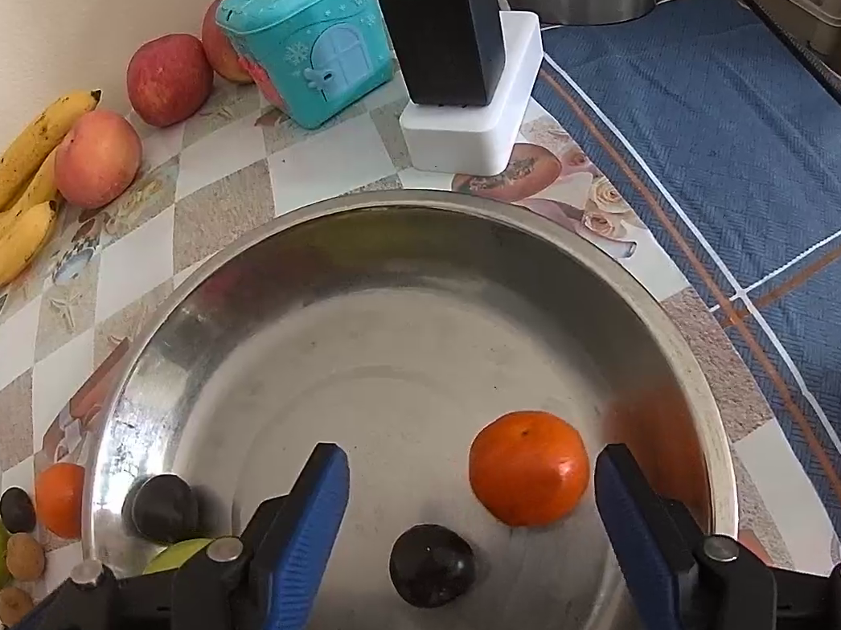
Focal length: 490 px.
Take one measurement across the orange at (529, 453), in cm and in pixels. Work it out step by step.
Physical span ~ 3.4 cm
Edges: (529, 411), (529, 525)
Apparent span = 525 - 411 = 114 px
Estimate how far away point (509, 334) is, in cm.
18.1
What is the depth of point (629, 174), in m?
0.21
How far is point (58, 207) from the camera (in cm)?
28.3
